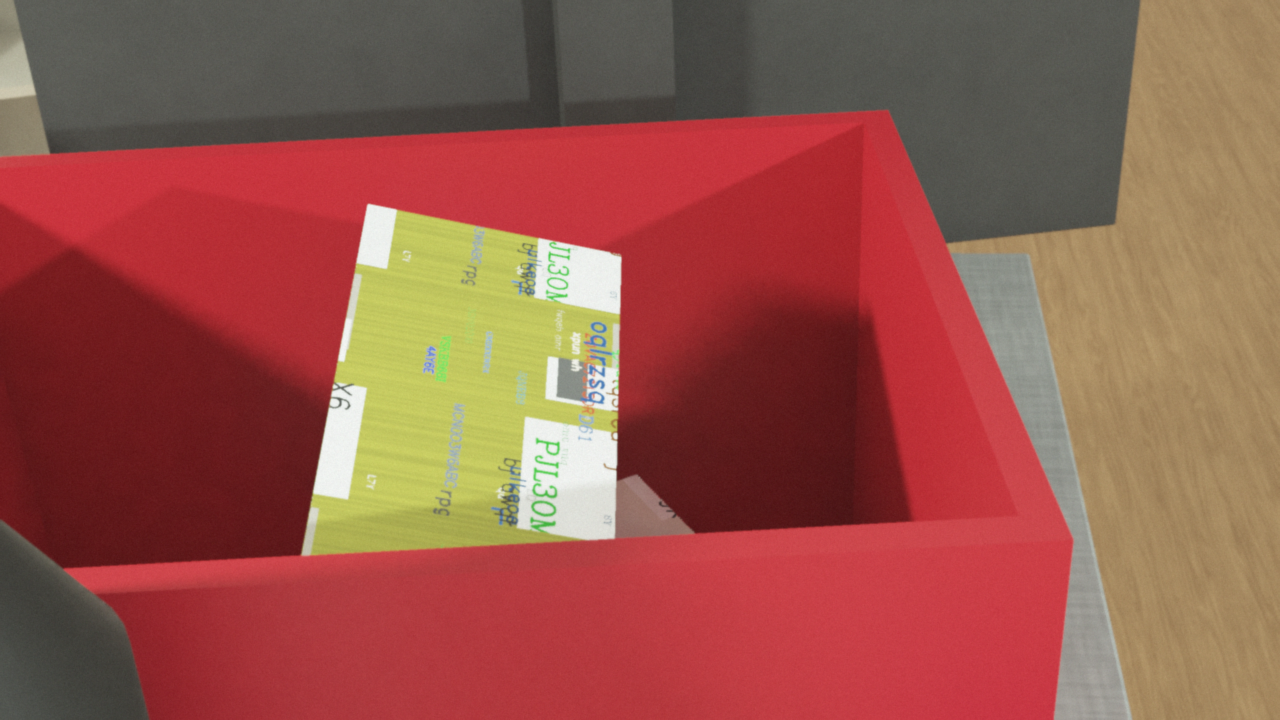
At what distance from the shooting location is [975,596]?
45.4 centimetres

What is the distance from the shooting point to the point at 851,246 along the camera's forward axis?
0.722 meters

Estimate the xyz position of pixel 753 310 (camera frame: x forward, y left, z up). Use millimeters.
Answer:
(736, -50, 22)

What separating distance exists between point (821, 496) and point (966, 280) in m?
0.295

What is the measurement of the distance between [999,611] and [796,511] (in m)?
0.336

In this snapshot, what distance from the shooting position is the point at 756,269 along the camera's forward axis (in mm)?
726

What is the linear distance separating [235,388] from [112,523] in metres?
0.097

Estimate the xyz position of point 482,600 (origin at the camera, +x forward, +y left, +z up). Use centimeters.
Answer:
(44.8, 4.2, -6.4)

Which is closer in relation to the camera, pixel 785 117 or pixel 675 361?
pixel 785 117

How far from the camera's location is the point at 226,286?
0.721 m

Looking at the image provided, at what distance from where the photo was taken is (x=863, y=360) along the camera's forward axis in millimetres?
732

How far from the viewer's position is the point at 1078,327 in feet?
8.410

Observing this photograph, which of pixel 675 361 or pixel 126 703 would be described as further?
pixel 675 361

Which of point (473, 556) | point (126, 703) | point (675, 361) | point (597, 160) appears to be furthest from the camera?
point (675, 361)

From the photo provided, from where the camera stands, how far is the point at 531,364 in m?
0.567

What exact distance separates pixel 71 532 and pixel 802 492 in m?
0.340

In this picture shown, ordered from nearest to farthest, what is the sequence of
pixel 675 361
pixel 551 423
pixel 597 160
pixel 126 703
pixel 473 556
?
pixel 126 703 < pixel 473 556 < pixel 551 423 < pixel 597 160 < pixel 675 361

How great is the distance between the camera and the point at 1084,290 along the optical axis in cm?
266.3

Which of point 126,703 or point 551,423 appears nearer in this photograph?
point 126,703

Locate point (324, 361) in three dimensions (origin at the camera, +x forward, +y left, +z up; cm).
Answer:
(74.1, 13.9, -0.1)

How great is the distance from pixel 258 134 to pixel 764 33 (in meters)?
0.257

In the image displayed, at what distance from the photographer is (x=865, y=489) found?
29.44 inches

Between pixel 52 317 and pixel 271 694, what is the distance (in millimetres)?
323
